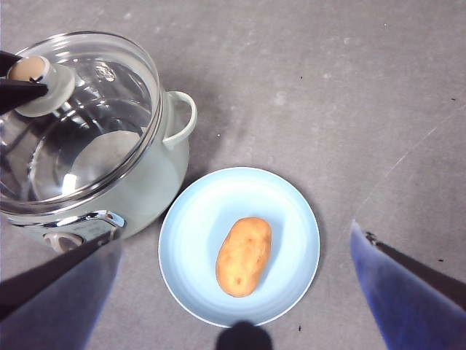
Distance from the fingertips to the plate @ (x=291, y=211): 31.0 centimetres.
